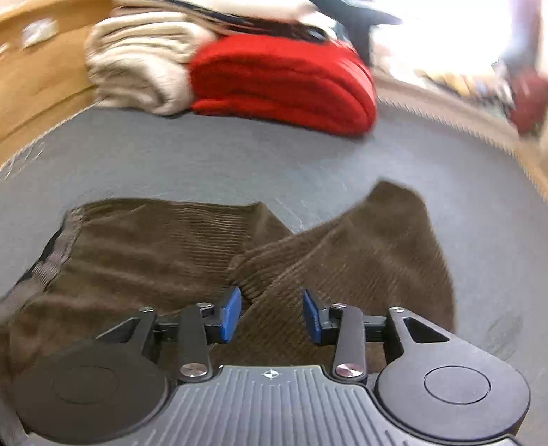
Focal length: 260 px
The spot at pixel (320, 134) farther than the spot at pixel (352, 316) by? (in cm) Just the number.
56.6
The spot at pixel (285, 28) farther than the spot at pixel (487, 189) by? (in cm) Just the number.
10.6
The spot at pixel (305, 172) farther than the pants near (151, 242) by? (in cm) Just the number.
17.3
Tell me which of the spot at pixel (403, 156) and the spot at pixel (484, 205) is more distant from the lens.
spot at pixel (403, 156)
